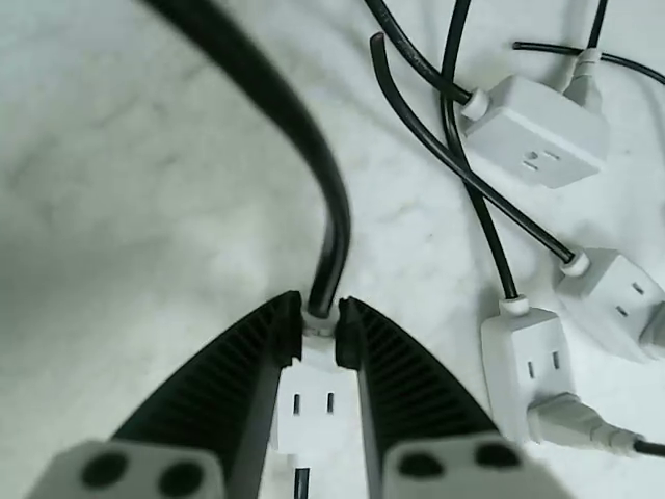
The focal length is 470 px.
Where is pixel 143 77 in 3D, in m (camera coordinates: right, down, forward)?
(-0.067, -0.058, 0.158)

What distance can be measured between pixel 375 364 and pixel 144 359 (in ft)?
0.30

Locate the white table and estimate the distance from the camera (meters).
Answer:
(126, 207), 0.157 meters

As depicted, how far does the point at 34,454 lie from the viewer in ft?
0.50

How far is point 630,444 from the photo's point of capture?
144 mm

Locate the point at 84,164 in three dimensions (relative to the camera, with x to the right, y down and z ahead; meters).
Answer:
(-0.085, -0.028, 0.154)

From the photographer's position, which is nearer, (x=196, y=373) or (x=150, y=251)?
(x=196, y=373)

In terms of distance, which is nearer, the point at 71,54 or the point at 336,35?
the point at 71,54

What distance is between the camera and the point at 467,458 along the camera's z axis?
0.250ft

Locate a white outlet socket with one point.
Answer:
[312,408]

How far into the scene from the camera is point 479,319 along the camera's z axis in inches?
7.58

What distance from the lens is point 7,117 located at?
0.485ft

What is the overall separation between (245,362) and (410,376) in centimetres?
3.7

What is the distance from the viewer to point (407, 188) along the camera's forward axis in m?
0.18

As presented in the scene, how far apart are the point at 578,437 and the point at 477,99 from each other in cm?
12.2

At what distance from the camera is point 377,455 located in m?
0.08

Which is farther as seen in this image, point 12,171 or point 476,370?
point 476,370

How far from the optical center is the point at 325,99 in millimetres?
174

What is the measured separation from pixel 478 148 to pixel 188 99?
0.11m
